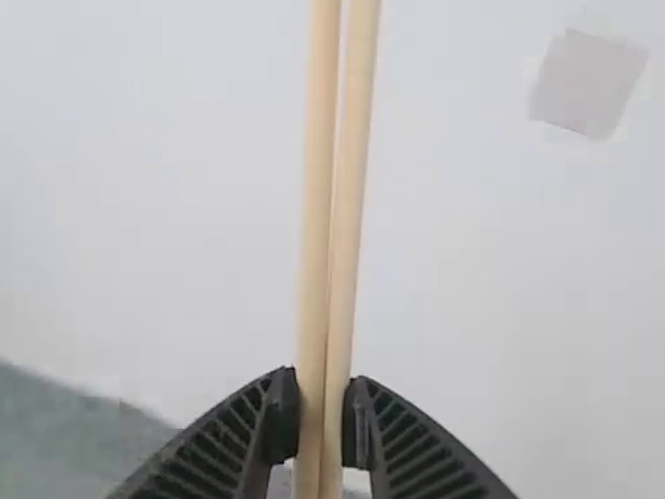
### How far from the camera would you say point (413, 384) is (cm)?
48.5 centimetres.

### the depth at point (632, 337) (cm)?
41.5 centimetres.

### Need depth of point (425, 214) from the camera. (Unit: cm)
43.9 centimetres.

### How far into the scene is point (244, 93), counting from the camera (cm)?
45.9 centimetres.

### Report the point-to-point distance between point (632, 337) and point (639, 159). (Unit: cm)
12.7 centimetres.

